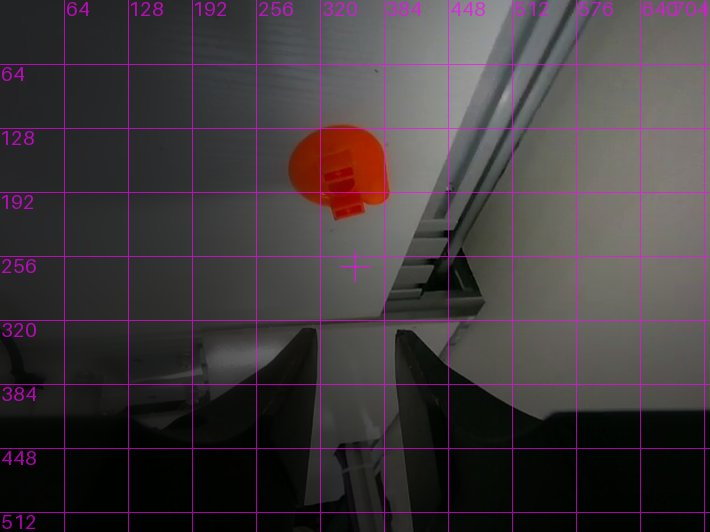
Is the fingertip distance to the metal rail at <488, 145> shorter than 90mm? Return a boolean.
false
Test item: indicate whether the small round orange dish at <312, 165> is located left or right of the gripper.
Pretty sure it's left.
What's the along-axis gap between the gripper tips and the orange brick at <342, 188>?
Estimated 85mm.
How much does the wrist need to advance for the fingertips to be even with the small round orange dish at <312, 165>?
Roughly 89mm ahead of the tips.
